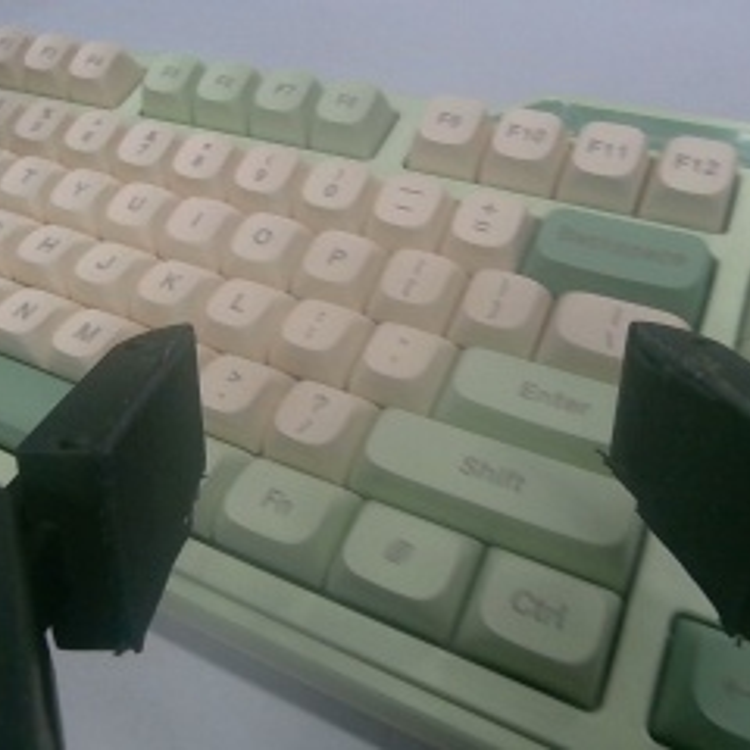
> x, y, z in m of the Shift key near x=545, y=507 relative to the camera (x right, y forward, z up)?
(0.031, 0.113, -0.022)
